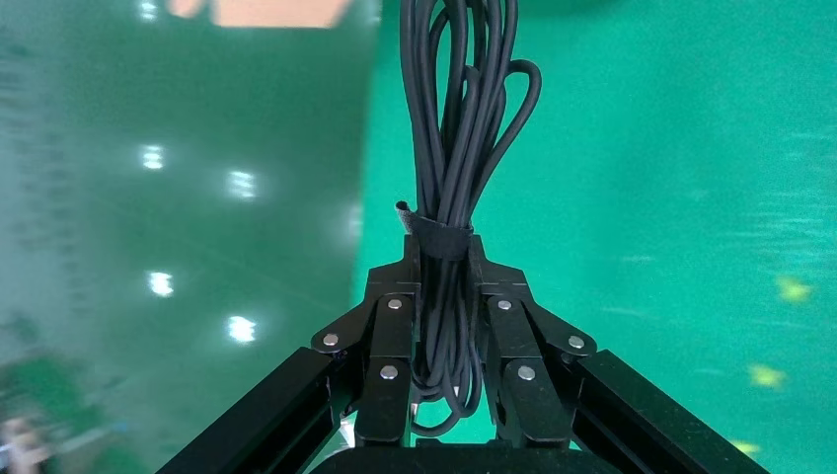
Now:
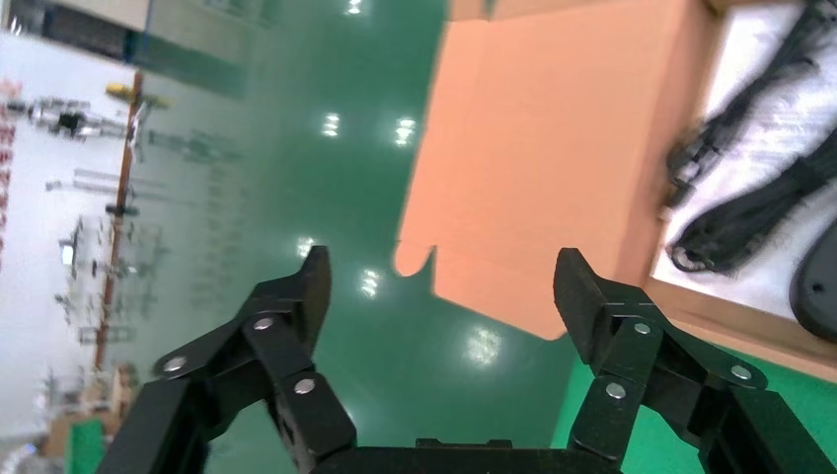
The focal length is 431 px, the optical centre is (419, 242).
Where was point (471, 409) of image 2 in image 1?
[332, 147]
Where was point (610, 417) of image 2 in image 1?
on the gripper
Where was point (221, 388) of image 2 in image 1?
on the gripper
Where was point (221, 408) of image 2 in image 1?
on the gripper
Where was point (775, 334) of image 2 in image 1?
out of view
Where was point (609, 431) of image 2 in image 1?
on the gripper
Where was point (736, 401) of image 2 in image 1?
on the gripper
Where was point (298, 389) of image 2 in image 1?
on the gripper
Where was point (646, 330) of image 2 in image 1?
on the gripper
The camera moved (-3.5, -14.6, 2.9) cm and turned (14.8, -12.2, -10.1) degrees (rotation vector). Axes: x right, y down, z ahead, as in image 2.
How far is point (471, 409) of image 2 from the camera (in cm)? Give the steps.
In image 1: (332, 147)
Lens distortion: small
Without the rotation = (332, 147) rotated by (-14.8, 12.2, 10.1) degrees = (434, 255)
Disparity in y = 255 − 409 = -154 px
Pixels from centre = 255 − 242 = 13 px
Depth = (focal length × move down − pixels from centre × move ahead) ÷ disparity = (431 × (-14.6) − 13 × 2.9) ÷ (-154) = (-6292.6 − 37.7) ÷ (-154) = -6330.3 ÷ (-154) = 41.1 cm
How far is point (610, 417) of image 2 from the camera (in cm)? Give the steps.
In image 1: it moves with the camera, so can't triangulate
Estimated depth ≈ 8.3 cm
